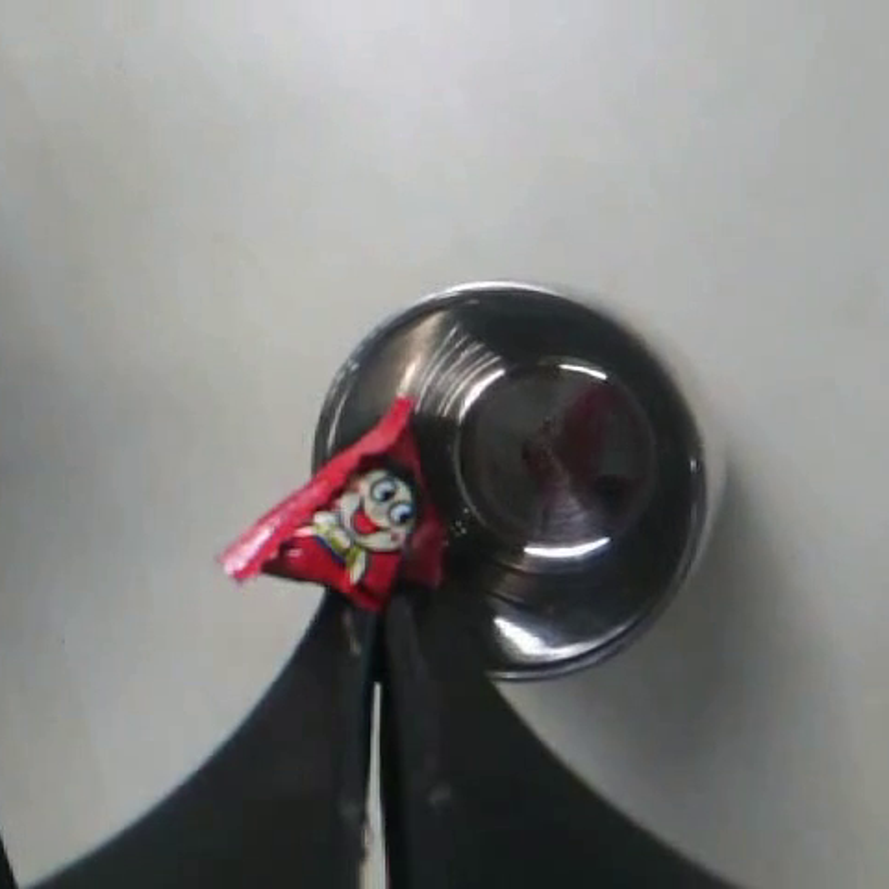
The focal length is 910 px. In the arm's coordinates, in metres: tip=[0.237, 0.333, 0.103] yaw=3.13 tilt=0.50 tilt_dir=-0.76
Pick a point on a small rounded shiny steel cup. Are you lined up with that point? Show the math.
Small rounded shiny steel cup: pixel (573, 480)
Where the gripper would land: (524, 543)
Gap right in the image ≈ 0.011 m
Gap up in the image ≈ 0.014 m
Image right, in the arm's axes = (cos(yaw), sin(yaw)) = (cos(3.13), sin(3.13)) = (-1.000, 0.012)
Image up, in the arm's axes = (-sin(yaw), cos(yaw)) = (-0.012, -1.000)
Move = gap right * image right + gap up * image up = 0.011 * (-1.000, 0.012) + 0.014 * (-0.012, -1.000) = (-0.011, -0.014) m
New position = tip + move = (0.237, 0.333) + (-0.011, -0.014) = (0.226, 0.319) m
Distance to move = sqrt((-0.011)^2 + (-0.014)^2) = 0.018 m
Lined up (within 0.02 m)? 0.018 < 0.02, so yes
